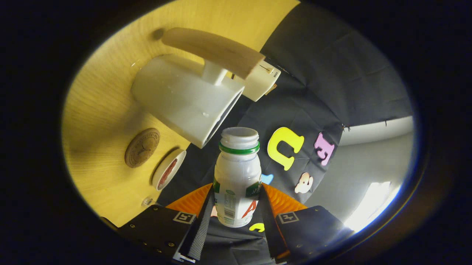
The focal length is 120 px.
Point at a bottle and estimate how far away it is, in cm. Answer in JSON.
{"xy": [237, 173], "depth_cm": 10.5}
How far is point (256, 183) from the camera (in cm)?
11.3
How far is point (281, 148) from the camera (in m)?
0.924
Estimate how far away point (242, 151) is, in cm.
10.2
